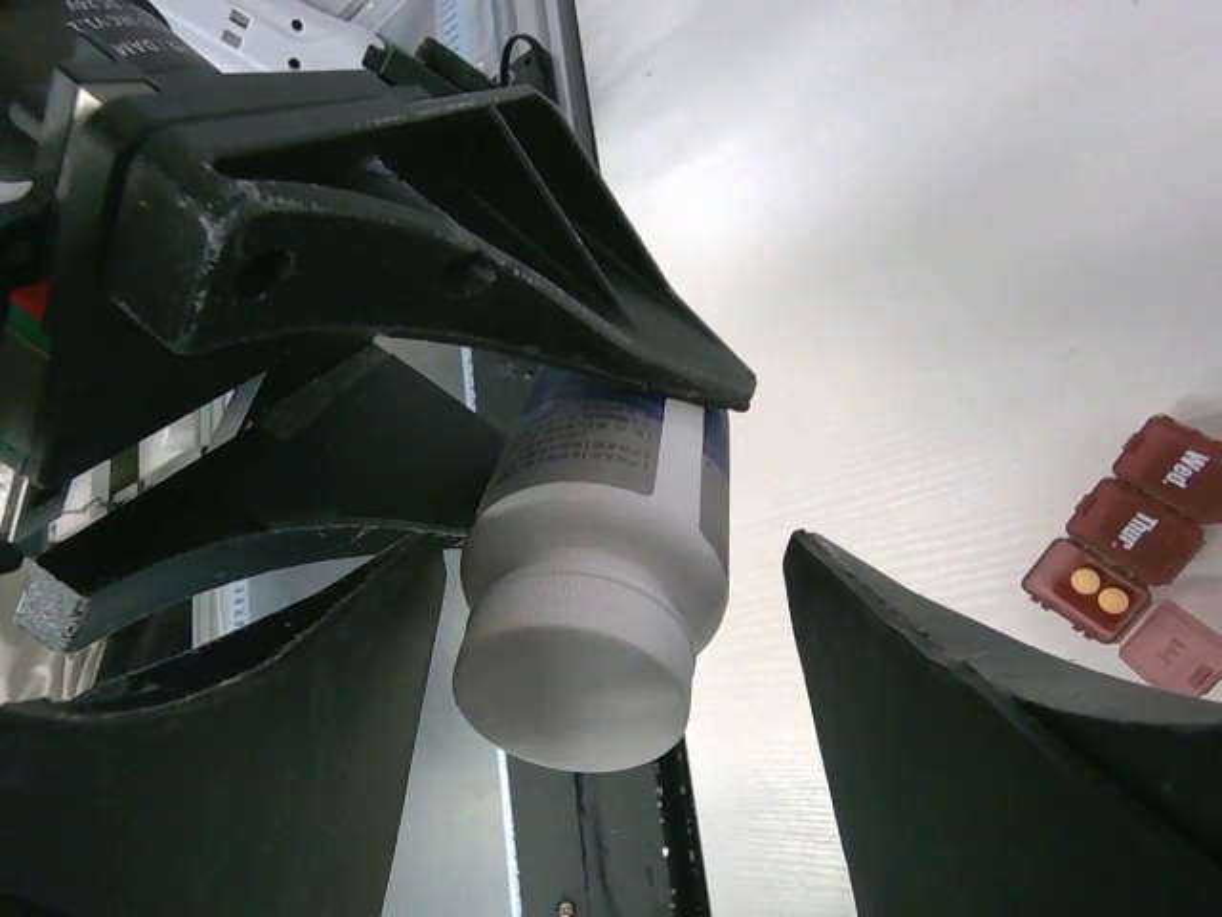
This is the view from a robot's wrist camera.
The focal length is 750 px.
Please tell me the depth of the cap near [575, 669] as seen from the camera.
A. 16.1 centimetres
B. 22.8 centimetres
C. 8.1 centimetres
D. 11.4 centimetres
D
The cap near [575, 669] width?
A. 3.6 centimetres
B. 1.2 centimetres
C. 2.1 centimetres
A
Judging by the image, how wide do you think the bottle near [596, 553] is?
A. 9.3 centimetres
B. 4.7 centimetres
B
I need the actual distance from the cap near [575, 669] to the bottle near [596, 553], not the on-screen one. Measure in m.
0.019 metres
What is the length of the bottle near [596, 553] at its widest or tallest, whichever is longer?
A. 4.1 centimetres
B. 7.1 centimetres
B
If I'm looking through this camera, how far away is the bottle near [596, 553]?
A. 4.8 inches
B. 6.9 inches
A
